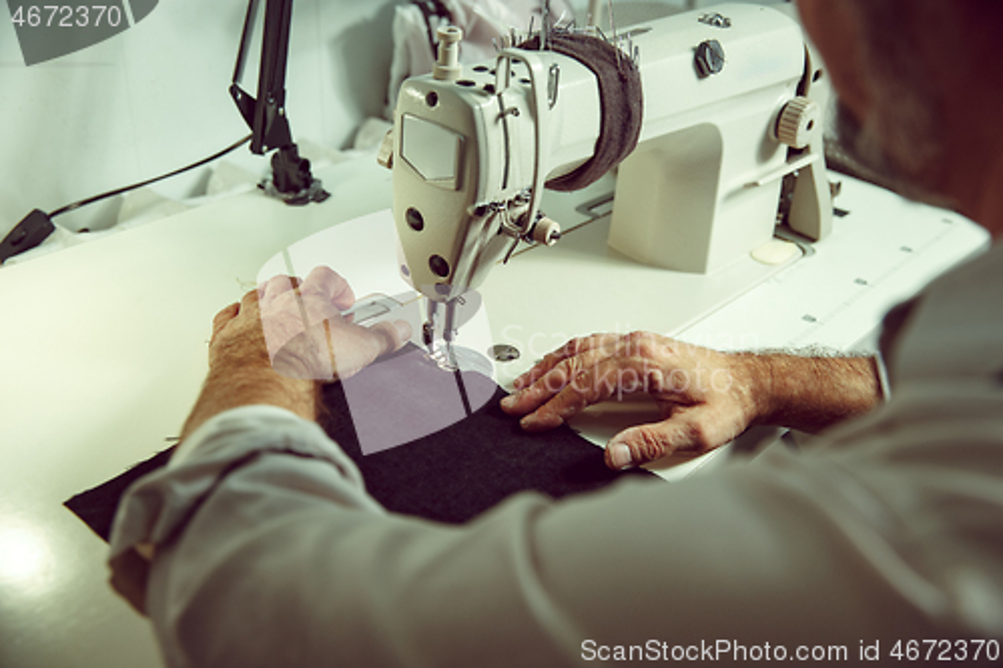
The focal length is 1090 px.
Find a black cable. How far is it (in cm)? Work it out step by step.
Position in the image: (149, 179)
Edge pixels: (49, 215), (251, 135)
Size in the image = √((251 - 49)² + (215 - 135)²) = 217 px
Real size ≈ 24.6 cm
Distance from the camera = focal length · real size / size in the image = 1090 · 24.6 / 217 = 123.6 cm
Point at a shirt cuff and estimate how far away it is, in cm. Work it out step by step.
Position in the image: (205, 474)
Edge pixels: (111, 540), (317, 426)
Size in the image = √((317 - 111)² + (540 - 426)²) = 235 px
Real size ≈ 12.3 cm
Distance from the camera = focal length · real size / size in the image = 1090 · 12.3 / 235 = 57.1 cm
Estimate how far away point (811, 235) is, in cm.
118.5
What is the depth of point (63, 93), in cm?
117.7
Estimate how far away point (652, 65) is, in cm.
90.5
